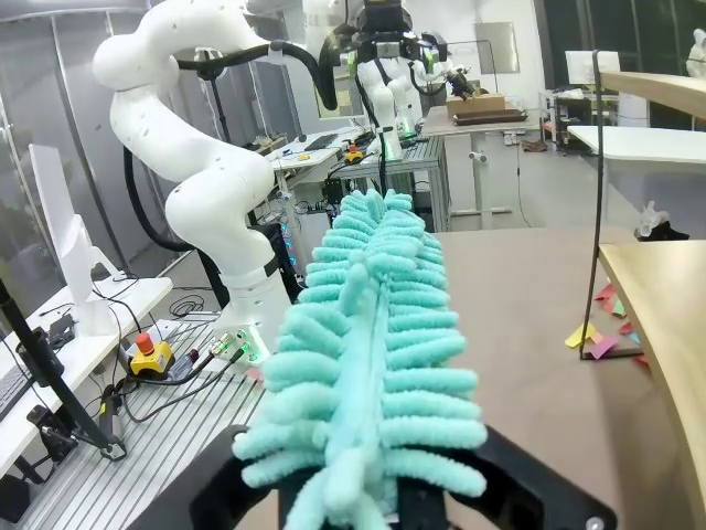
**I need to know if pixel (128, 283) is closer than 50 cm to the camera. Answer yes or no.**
No.

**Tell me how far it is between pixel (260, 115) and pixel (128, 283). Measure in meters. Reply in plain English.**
Measured in 3D, the distance from pixel (260, 115) to pixel (128, 283) is 4.887 m.

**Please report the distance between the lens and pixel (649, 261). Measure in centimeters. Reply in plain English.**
The depth of pixel (649, 261) is 32.0 cm.

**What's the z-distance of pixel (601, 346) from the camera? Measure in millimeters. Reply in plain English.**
Looking through the camera, pixel (601, 346) is about 445 mm away.

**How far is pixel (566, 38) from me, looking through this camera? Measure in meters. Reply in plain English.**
Pixel (566, 38) lies at roughly 4.498 m from the camera.

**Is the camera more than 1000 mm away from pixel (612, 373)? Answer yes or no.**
No.

